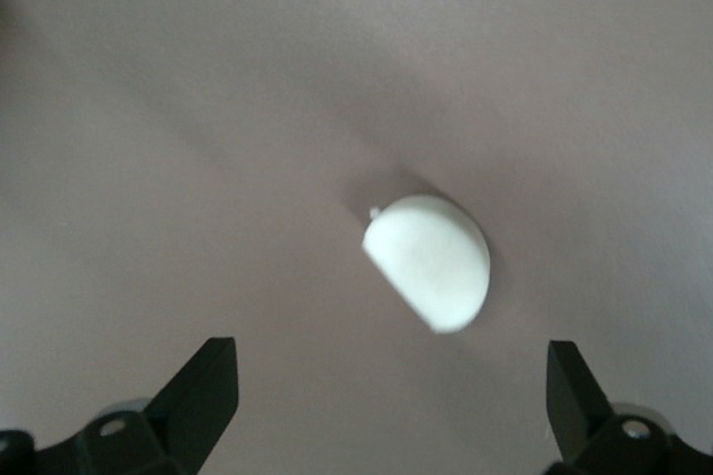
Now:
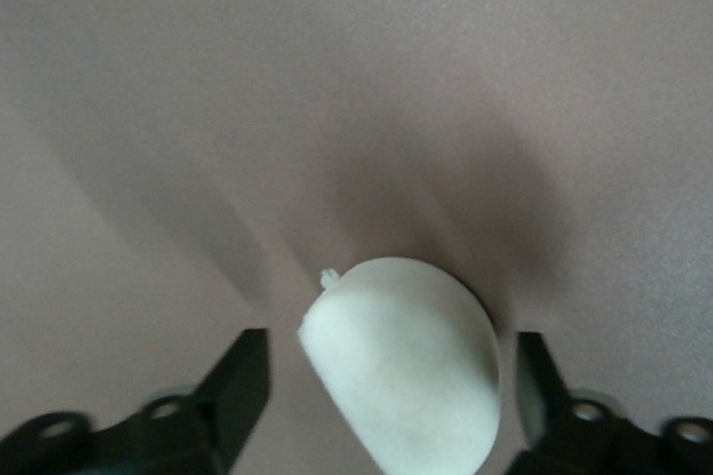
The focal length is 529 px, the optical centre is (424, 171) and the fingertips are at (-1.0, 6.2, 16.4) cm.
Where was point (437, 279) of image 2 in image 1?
[446, 202]
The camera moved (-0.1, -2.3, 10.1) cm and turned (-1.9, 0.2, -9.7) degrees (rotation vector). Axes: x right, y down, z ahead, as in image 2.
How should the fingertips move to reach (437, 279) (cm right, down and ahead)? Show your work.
In image 1: (446, 202)
Lens distortion: small
Corrected for the turn = (446, 202) rotated by (1.9, -0.2, 9.7) degrees = (440, 188)
Shift in y = 188 - 279 = -91 px
Pixels from centre = 188 - 171 = 17 px
Depth = (focal length * move down - pixels from centre * move ahead) / shift = (529 * (-2.3) - 17 * 10.1) / (-91) = (-1216.7 - 171.7) / (-91) = -1388.4 / (-91) = 15.3 cm
Right of the camera = (x - centre x) * depth / focal length = (437 - 424) * 15.3 / 529 = 0.4 cm
Down from the camera = (y - centre y) * depth / focal length = (279 - 171) * 15.3 / 529 = 3.1 cm
From the fingertips = (right, down, depth) - fingertips = (0.4, 3.1, 15.3) - (-1.0, 6.2, 16.4) = (1.4, -3.1, -1.1) cm
Between the fingers? no
